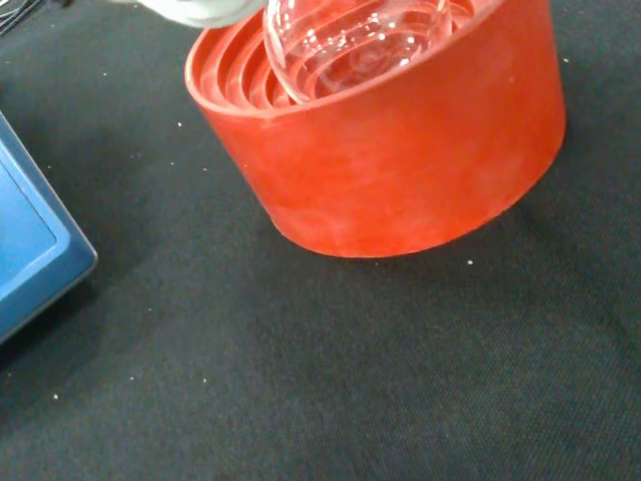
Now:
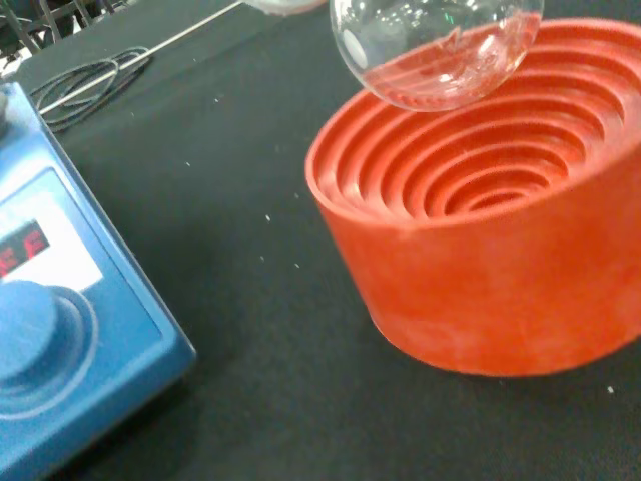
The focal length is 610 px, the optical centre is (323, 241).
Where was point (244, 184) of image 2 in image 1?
[159, 92]
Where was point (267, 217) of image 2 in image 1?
[179, 124]
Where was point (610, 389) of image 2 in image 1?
[470, 262]
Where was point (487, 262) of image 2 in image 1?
[344, 145]
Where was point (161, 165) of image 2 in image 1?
[79, 77]
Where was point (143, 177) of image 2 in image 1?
[61, 91]
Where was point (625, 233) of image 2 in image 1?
[475, 112]
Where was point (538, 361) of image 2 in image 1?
[407, 241]
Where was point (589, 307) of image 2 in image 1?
[447, 186]
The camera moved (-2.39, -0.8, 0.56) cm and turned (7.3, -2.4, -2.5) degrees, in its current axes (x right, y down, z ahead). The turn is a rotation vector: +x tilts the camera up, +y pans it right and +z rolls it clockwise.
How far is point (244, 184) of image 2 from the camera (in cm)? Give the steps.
Match in image 1: (159, 92)
Lens distortion: small
Without the rotation = (159, 92) rotated by (-7.3, 2.4, 2.5) degrees = (194, 167)
Parallax in x = 194 - 244 = -50 px
Pixels from centre = 194 - 323 = -129 px
Depth = (focal length × move right - pixels from centre × move ahead) / parallax = (610 × (-2.39) - (-129) × 0.56) / (-50) = (-1457.9 - (-72.24)) / (-50) = -1385.66 / (-50) = 27.7 cm
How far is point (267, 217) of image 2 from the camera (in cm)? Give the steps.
Match in image 1: (179, 124)
Lens distortion: small
Without the rotation = (179, 124) rotated by (-7.3, 2.4, 2.5) degrees = (211, 198)
Parallax in x = 211 - 267 = -56 px
Pixels from centre = 211 - 323 = -112 px
Depth = (focal length × move right - pixels from centre × move ahead) / parallax = (610 × (-2.39) - (-112) × 0.56) / (-56) = (-1457.9 - (-62.72)) / (-56) = -1395.18 / (-56) = 24.9 cm
